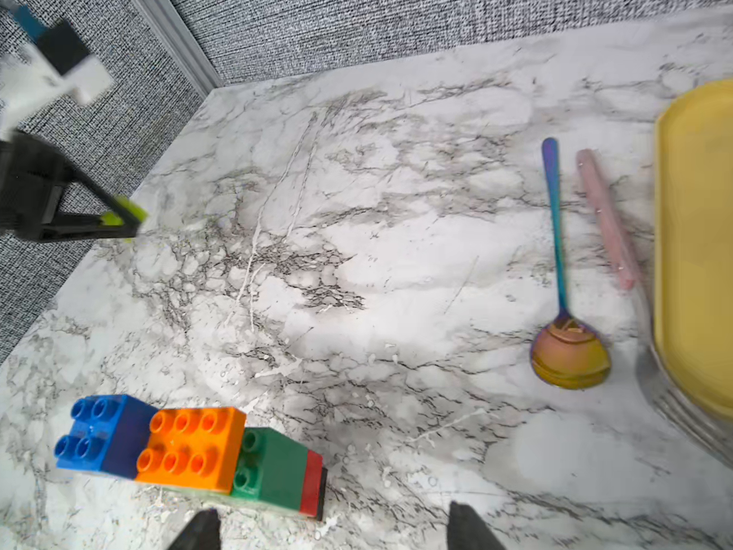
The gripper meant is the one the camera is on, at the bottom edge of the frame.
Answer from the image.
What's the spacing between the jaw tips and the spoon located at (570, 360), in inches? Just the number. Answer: 7.2
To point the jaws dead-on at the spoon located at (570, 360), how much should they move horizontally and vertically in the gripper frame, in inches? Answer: 5.3 to the right, then 1.1 down
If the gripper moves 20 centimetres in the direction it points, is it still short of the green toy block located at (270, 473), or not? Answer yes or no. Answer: no
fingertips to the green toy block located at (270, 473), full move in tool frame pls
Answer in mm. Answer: 30 to the left, then 58 down, then 71 forward
